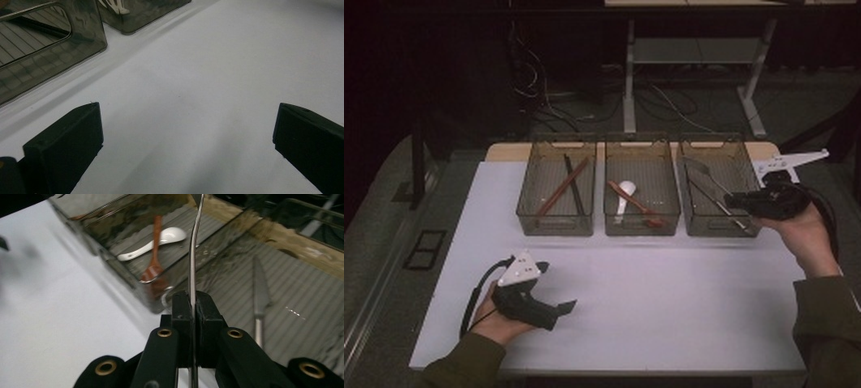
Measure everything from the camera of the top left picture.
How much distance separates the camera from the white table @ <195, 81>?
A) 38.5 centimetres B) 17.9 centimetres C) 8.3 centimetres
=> B
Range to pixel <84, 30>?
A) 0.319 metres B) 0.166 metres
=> B
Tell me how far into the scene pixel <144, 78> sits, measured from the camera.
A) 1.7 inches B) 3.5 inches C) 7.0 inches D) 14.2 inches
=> C
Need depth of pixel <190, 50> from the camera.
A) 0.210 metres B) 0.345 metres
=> A
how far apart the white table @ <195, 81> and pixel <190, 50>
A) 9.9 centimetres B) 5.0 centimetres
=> B
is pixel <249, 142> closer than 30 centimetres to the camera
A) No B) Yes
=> B
